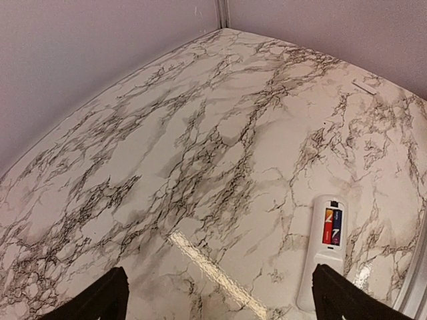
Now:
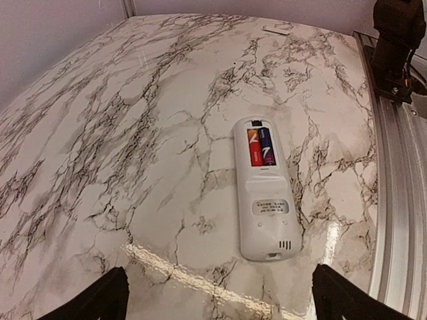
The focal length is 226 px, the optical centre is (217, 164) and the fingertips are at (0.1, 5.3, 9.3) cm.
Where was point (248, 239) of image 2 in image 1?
[304, 296]
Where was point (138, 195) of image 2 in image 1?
[230, 239]
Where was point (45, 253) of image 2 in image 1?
[138, 265]
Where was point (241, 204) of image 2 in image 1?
[306, 267]
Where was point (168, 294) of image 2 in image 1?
[238, 319]
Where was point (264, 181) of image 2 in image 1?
[327, 257]
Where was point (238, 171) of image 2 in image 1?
[310, 240]
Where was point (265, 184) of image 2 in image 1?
[328, 260]
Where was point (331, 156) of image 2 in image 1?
[380, 241]
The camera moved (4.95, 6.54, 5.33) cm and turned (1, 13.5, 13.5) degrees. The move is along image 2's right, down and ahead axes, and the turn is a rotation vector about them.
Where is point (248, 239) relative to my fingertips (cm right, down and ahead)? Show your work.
Same point in image 1: (304, 296)
Lens distortion: too large to triangulate
Depth by eye: about 15.5 cm
Right of the camera: about 2.2 cm
Down from the camera: about 5.4 cm
From the fingertips = (right, down, depth) - fingertips = (2.2, 5.4, 15.5) - (0.1, 5.3, 9.3) = (2.1, 0.1, 6.2) cm
Is that point where the fingertips would close? no
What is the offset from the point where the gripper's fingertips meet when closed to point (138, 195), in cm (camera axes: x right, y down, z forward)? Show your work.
Same point in image 1: (230, 239)
Lens distortion: too large to triangulate
Depth by eye: about 20.1 cm
Right of the camera: about -7.4 cm
Down from the camera: about 2.8 cm
From the fingertips = (right, down, depth) - fingertips = (-7.4, 2.8, 20.1) - (0.1, 5.3, 9.3) = (-7.5, -2.5, 10.8) cm
Is that point where the fingertips would close? no
